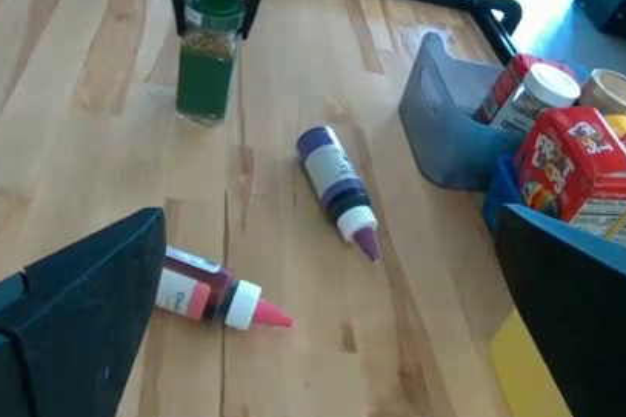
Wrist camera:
If you covered the half of the photo that does show the part of the yellow bin at (519,356), which half would stay visible, left or right? -> left
A puck slides from the red-capped bottle at (200,290) horizontally toward the right border of the image. Will it go over the image's central vertical line? -> yes
